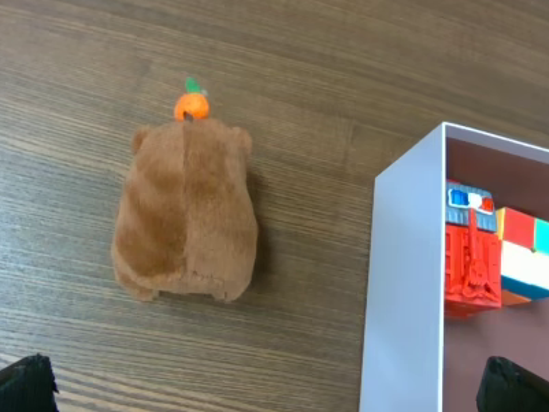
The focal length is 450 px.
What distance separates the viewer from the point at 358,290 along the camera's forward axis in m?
0.32

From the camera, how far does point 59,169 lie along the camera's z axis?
0.964 feet

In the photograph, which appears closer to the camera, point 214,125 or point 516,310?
point 214,125

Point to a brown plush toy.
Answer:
[184, 212]

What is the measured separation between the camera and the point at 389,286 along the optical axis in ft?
0.94

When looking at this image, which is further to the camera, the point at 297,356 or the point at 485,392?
the point at 297,356

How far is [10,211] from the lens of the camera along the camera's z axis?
0.911 ft

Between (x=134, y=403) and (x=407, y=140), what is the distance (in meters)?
0.28

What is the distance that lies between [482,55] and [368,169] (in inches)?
6.99

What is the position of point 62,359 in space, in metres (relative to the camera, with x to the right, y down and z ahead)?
(-0.126, 0.091, 0.258)

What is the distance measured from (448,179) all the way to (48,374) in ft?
0.97

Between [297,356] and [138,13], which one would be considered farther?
[138,13]

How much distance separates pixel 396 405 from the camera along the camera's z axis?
0.24 m

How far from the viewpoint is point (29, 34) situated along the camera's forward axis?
0.32 meters

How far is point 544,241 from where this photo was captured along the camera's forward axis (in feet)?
0.99

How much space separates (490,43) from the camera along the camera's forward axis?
1.398 feet

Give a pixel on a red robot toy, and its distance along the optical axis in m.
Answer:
(467, 264), 0.263 m

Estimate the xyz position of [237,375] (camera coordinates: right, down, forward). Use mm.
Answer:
(-24, 108, 278)

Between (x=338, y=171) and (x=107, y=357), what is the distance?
0.21 m
